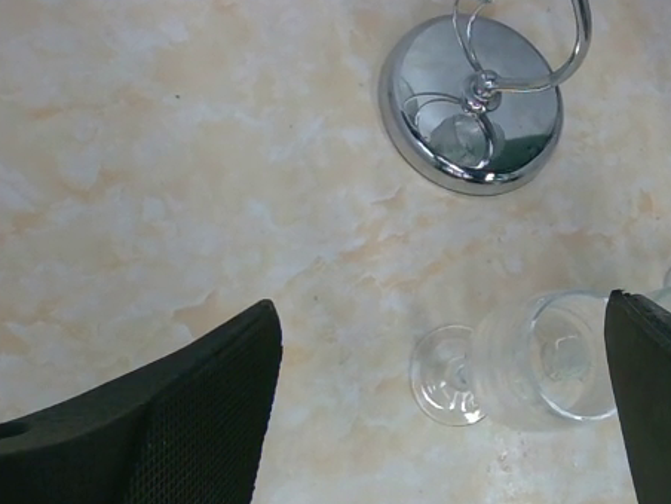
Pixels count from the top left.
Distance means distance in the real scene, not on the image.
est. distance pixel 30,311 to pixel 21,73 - 15.6 cm
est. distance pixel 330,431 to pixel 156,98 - 25.2 cm
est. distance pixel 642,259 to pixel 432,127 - 20.1 cm
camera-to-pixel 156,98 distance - 46.1 cm
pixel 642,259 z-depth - 48.4 cm
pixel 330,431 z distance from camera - 42.4 cm
